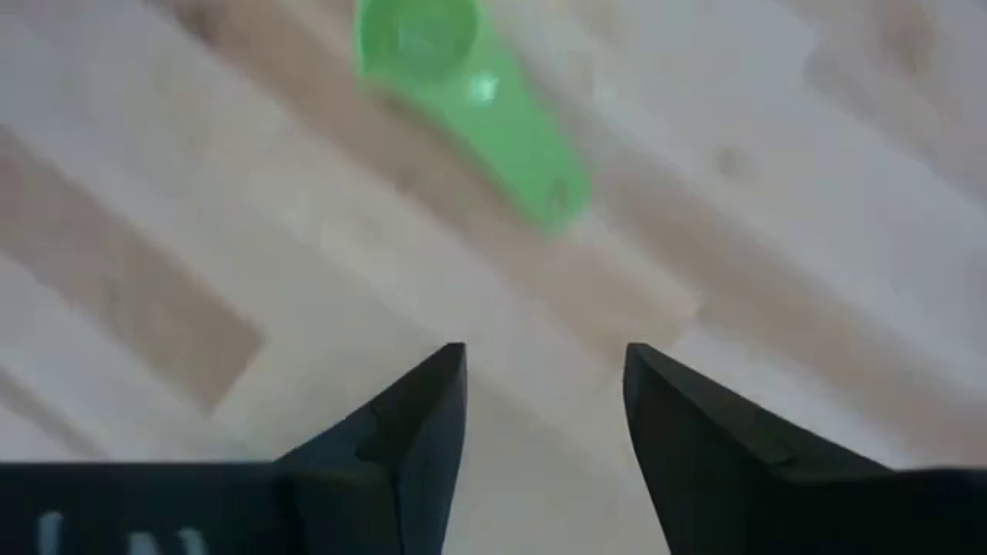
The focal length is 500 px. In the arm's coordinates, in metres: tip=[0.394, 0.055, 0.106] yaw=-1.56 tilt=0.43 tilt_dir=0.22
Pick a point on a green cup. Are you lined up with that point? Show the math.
Green cup: at (437, 60)
Going straight down, the gripper lands at: (547, 339)
Error right in the picture ≈ -0.048 m
Error up in the picture ≈ 0.122 m
Picture right, in the arm's axes = (cos(yaw), sin(yaw)) = (cos(-1.56), sin(-1.56)) = (0.011, -1.000)
Picture up, in the arm's axes = (-sin(yaw), cos(yaw)) = (1.000, 0.011)
Move = error right * picture right + error up * picture up = -0.048 * (0.011, -1.000) + 0.122 * (1.000, 0.011) = (0.121, 0.049) m
Target = tip + move = (0.394, 0.055) + (0.121, 0.049) = (0.515, 0.104) m
Distance to move = sqrt(0.121^2 + 0.049^2) = 0.131 m
Lined up (within 0.02 m)? 0.131 >= 0.02, so no
